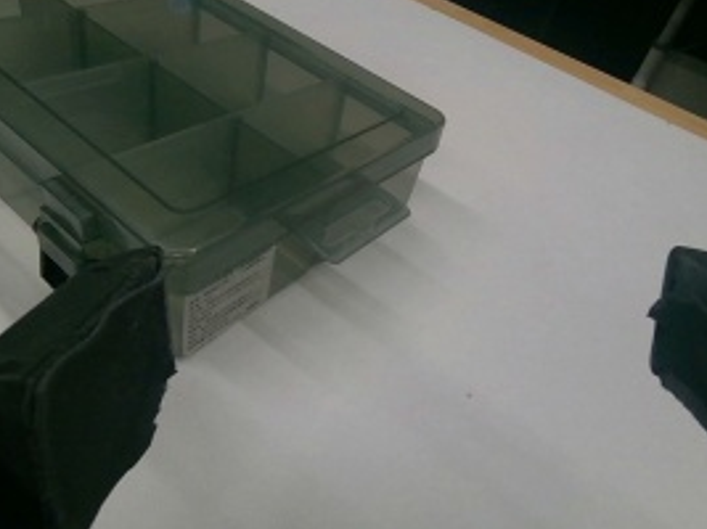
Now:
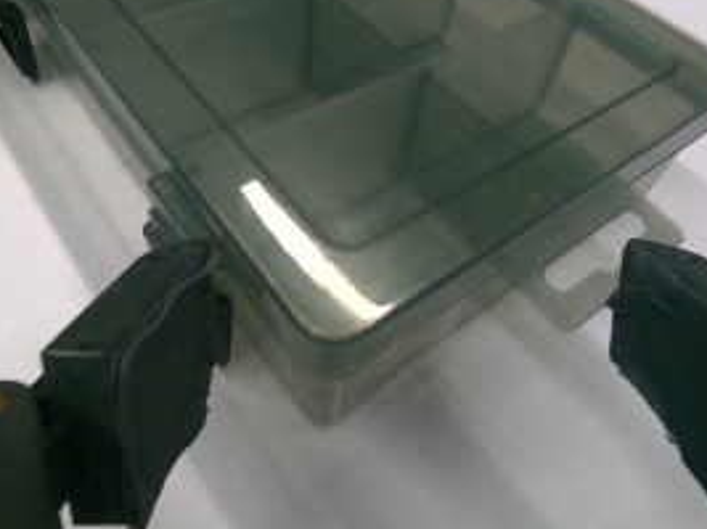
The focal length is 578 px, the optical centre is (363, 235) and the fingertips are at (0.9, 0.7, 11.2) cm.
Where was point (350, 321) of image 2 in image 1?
[188, 246]
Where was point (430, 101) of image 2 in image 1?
[244, 138]
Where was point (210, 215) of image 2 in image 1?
[92, 200]
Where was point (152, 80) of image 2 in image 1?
[39, 121]
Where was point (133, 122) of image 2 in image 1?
[26, 149]
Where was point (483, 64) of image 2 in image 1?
[279, 115]
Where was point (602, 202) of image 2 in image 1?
[355, 191]
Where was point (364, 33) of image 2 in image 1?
[194, 94]
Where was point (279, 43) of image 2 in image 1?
[130, 105]
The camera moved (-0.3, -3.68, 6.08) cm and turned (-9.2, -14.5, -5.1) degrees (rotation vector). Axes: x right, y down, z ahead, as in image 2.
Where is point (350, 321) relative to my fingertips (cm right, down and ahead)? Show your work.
Match in image 1: (188, 246)
Lens distortion: small
With the camera's turn undone = (188, 246) rotated by (9.2, 14.5, 5.1) degrees = (342, 145)
Parallax in y = 145 - 321 = -176 px
Pixels from centre = 145 - 235 = -90 px
Depth = (focal length * move down - pixels from centre * move ahead) / parallax = (578 * (-3.68) - (-90) * 6.08) / (-176) = (-2127.04 - (-547.2)) / (-176) = -1579.84 / (-176) = 9.0 cm
Right of the camera = (x - centre x) * depth / focal length = (350 - 363) * 9.0 / 578 = -0.2 cm
Down from the camera = (y - centre y) * depth / focal length = (321 - 235) * 9.0 / 578 = 1.3 cm
From the fingertips = (right, down, depth) - fingertips = (-0.2, 1.3, 9.0) - (0.9, 0.7, 11.2) = (-1.1, 0.6, -2.2) cm
Between the fingers? yes
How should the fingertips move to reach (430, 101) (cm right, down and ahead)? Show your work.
Match in image 1: (244, 138)
Lens distortion: small
With the camera's turn undone = (244, 138) rotated by (9.2, 14.5, 5.1) degrees = (404, 37)
Parallax in y = 37 - 101 = -64 px
Pixels from centre = 37 - 235 = -198 px
Depth = (focal length * move down - pixels from centre * move ahead) / parallax = (578 * (-3.68) - (-198) * 6.08) / (-64) = (-2127.04 - (-1203.84)) / (-64) = -923.2 / (-64) = 14.4 cm
Right of the camera = (x - centre x) * depth / focal length = (430 - 363) * 14.4 / 578 = 1.7 cm
Down from the camera = (y - centre y) * depth / focal length = (101 - 235) * 14.4 / 578 = -3.3 cm
From the fingertips = (right, down, depth) - fingertips = (1.7, -3.3, 14.4) - (0.9, 0.7, 11.2) = (0.8, -4.0, 3.2) cm
Between the fingers? no
